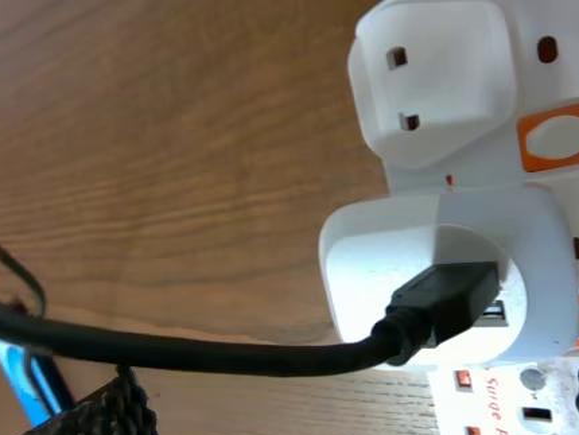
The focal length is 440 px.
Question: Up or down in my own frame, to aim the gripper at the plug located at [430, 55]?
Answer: up

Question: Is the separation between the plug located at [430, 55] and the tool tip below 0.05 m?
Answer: no

